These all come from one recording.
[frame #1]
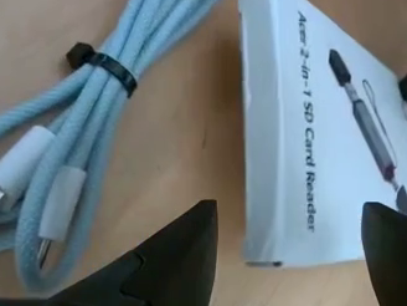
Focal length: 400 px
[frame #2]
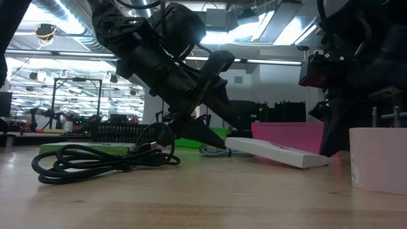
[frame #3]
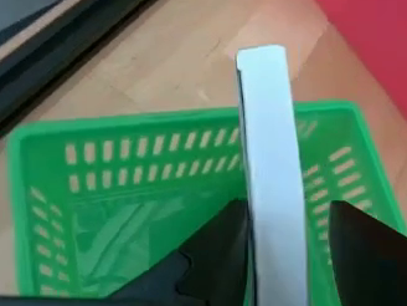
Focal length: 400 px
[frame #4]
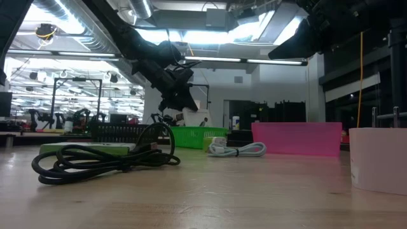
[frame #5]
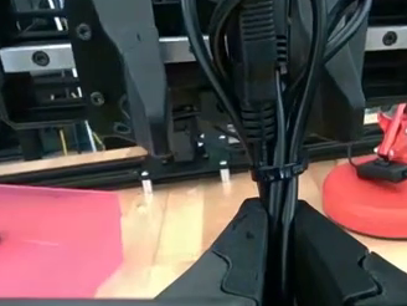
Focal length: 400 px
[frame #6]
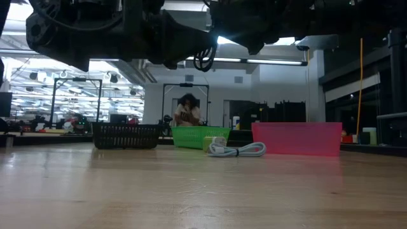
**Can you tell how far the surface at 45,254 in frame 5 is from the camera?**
17.6 inches

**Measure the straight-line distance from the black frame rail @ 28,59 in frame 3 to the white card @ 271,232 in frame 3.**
6.4 inches

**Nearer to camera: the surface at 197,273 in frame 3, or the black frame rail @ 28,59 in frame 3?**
the surface at 197,273 in frame 3

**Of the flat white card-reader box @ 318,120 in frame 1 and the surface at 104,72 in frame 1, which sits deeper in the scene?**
the flat white card-reader box @ 318,120 in frame 1

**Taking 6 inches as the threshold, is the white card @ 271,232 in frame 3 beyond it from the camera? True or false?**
false

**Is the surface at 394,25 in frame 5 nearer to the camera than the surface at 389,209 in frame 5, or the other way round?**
the surface at 394,25 in frame 5

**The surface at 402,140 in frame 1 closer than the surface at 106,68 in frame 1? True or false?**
false

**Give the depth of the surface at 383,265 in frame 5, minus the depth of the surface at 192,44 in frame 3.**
-7.3 inches

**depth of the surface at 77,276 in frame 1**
4.0 inches

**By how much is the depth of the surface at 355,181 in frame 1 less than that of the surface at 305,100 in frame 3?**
4.8 inches

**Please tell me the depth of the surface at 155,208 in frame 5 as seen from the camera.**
20.0 inches

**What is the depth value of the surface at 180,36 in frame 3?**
9.9 inches

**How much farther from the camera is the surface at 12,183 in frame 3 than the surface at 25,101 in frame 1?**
1.6 inches

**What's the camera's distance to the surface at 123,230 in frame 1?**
4.3 inches

